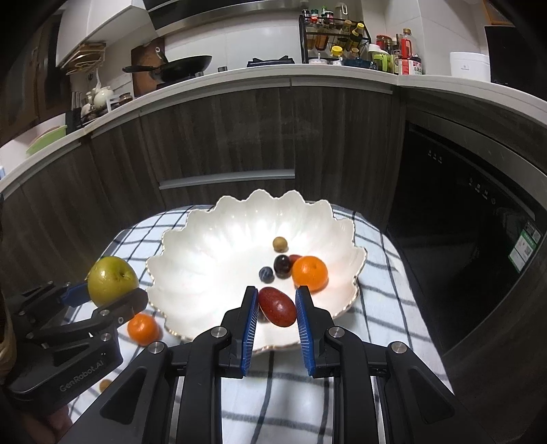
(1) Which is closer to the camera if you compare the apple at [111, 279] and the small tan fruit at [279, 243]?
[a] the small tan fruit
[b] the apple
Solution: [b]
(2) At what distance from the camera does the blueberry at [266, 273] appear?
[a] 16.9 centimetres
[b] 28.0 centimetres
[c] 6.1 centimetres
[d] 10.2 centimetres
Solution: [b]
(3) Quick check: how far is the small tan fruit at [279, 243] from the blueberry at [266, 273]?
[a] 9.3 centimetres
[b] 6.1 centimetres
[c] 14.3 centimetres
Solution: [b]
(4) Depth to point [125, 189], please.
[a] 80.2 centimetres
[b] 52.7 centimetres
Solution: [a]
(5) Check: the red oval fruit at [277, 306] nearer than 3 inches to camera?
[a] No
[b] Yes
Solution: [a]
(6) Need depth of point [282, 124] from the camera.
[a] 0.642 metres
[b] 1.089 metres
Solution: [a]
